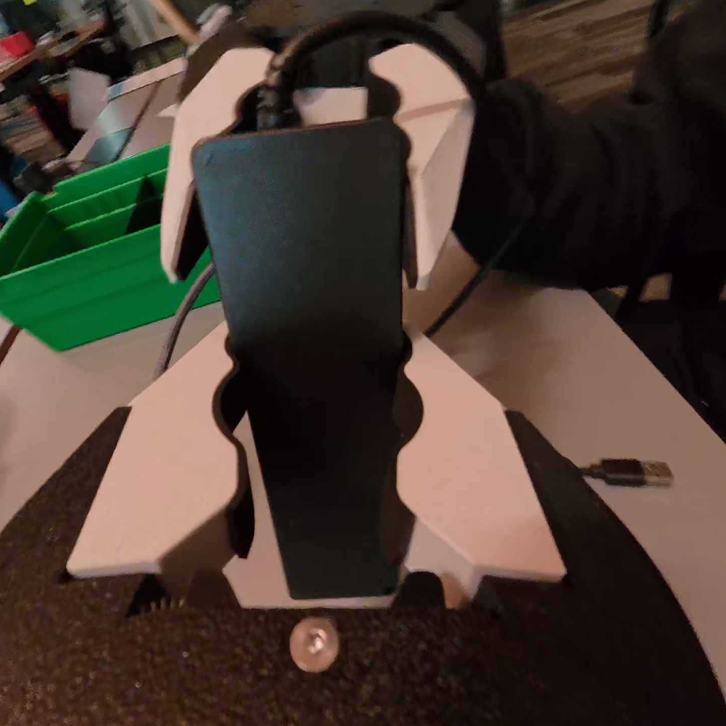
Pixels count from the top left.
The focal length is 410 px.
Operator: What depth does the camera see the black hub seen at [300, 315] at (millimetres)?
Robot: about 103mm
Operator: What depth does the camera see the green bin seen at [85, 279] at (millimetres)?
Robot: about 352mm
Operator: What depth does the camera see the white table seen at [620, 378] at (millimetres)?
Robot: about 284mm
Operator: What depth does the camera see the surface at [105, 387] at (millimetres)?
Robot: about 365mm
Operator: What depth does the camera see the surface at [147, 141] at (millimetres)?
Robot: about 864mm
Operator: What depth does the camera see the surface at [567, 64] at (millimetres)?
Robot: about 2536mm
